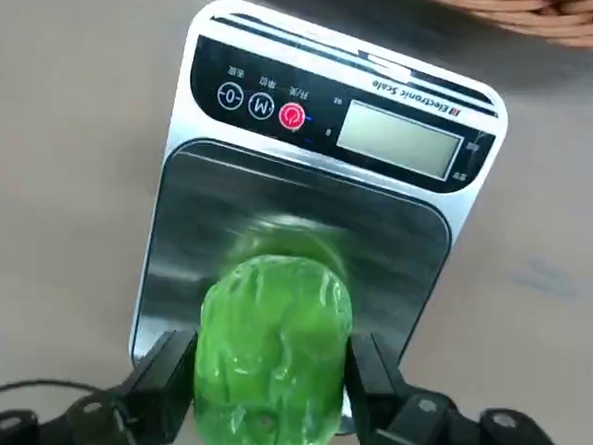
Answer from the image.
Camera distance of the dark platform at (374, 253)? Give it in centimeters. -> 18.2 cm
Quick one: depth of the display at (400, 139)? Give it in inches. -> 6.7 in
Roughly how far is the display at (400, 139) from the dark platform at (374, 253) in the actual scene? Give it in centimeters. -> 5.5 cm
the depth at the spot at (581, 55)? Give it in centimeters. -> 17.4 cm
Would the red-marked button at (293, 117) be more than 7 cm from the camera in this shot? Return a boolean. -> true
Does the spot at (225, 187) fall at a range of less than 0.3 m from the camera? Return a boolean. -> true
